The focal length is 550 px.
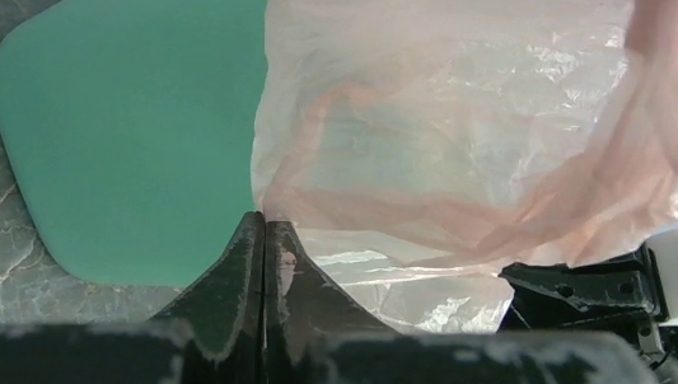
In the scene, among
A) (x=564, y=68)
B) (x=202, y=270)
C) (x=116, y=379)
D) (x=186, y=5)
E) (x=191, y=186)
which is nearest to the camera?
(x=116, y=379)

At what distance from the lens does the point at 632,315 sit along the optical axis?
35.0cm

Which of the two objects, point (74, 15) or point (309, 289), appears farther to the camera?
point (74, 15)

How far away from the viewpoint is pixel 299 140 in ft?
0.517

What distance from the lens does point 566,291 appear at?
363 millimetres

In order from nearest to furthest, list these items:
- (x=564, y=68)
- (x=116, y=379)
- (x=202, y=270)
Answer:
(x=116, y=379) < (x=564, y=68) < (x=202, y=270)

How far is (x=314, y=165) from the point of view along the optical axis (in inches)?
6.19

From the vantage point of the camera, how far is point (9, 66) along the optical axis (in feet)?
0.966

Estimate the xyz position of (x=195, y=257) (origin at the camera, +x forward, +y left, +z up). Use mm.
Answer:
(282, 75, -34)

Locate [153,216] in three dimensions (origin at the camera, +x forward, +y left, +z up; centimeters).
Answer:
(27.7, 9.7, -1.3)

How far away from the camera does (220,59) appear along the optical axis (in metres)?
0.224

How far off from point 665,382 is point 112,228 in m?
0.384

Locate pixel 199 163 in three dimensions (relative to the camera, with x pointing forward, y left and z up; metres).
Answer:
(0.248, 0.065, 0.013)

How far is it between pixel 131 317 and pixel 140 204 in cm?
15.3

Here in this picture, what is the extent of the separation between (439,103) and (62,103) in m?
0.213

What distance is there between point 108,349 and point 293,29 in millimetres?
145

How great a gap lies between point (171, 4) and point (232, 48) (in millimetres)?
40

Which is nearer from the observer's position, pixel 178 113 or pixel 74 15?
pixel 178 113

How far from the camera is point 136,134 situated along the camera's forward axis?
25.9cm

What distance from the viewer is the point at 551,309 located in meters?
0.374

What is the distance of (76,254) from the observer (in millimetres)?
320

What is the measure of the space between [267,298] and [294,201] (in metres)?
0.063

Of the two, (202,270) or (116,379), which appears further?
(202,270)
